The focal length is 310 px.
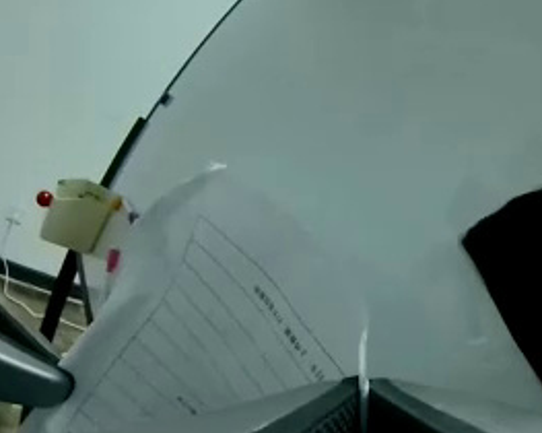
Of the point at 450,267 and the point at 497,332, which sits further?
the point at 450,267

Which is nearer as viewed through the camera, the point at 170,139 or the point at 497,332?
the point at 497,332

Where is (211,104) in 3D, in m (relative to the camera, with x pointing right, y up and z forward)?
(-0.099, 0.176, 0.494)

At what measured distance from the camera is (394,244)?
18.2 cm

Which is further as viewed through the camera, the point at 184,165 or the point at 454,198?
the point at 184,165

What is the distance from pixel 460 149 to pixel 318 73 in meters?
0.20

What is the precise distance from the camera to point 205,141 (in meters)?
0.44

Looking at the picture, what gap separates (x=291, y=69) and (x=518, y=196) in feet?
1.03

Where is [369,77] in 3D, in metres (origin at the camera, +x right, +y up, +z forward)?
(0.087, 0.131, 0.266)

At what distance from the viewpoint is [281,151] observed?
306 millimetres

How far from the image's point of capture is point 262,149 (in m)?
0.33

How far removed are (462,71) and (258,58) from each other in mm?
330

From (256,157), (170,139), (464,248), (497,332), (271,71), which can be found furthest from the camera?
(170,139)

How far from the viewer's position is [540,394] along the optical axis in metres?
0.10

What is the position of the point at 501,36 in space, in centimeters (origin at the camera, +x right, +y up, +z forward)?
(17.6, 15.1, 18.4)

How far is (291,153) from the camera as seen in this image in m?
0.29

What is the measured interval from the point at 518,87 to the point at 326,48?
0.24 meters

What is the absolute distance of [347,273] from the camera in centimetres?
19.9

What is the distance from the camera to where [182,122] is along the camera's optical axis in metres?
0.55

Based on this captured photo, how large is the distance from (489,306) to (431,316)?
32 mm

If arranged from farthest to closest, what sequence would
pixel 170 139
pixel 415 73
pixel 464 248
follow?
pixel 170 139 → pixel 415 73 → pixel 464 248

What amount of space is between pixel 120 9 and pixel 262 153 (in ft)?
4.95

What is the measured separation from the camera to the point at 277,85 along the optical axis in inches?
14.74
